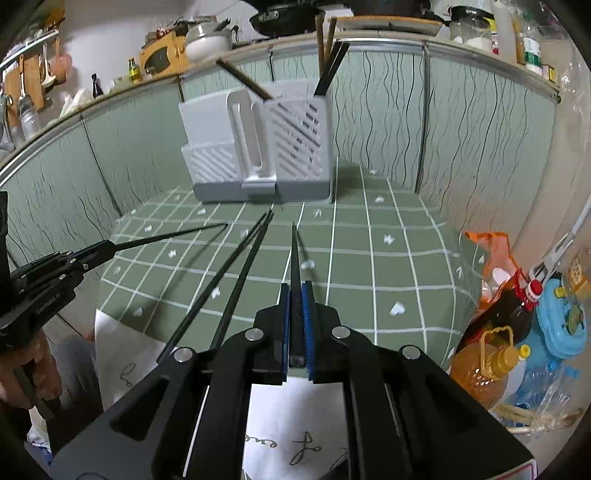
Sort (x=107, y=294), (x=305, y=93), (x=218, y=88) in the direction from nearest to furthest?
(x=107, y=294) → (x=305, y=93) → (x=218, y=88)

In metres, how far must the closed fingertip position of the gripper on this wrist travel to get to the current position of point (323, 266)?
0.127

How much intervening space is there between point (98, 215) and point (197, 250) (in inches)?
24.36

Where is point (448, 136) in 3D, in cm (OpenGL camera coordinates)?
(41.0, 26.5, -45.4)

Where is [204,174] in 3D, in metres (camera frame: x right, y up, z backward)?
(-0.148, 0.103, -0.350)

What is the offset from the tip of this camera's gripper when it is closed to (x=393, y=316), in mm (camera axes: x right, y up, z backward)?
(95, -40, -65)

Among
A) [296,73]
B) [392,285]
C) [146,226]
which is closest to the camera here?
[392,285]

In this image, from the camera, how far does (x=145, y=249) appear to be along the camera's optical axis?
0.308 metres

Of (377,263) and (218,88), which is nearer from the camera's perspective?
(377,263)

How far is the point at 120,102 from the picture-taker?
51.7cm

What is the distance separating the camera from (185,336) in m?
0.198

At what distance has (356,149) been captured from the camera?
62.9cm

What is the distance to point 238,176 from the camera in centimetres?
34.3

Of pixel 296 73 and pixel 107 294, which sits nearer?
pixel 107 294

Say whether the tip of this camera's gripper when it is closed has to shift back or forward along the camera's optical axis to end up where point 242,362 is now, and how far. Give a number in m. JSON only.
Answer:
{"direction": "back", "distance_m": 0.065}

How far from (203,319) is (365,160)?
2.014 ft

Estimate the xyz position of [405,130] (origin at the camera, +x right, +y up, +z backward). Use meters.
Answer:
(0.307, 0.291, -0.520)

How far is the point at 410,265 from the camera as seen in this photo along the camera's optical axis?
236 millimetres

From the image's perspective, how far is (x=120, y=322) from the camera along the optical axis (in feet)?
0.680

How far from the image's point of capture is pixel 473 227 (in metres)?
0.563

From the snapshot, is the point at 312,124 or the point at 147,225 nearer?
the point at 312,124

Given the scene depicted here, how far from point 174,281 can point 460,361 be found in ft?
1.659

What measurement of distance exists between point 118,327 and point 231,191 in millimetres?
269

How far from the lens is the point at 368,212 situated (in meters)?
0.321

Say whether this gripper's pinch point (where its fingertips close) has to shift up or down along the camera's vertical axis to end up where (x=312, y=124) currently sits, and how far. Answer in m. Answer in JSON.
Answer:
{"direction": "up", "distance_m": 0.179}

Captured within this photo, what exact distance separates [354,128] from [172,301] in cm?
61.6

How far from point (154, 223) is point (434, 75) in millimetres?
711
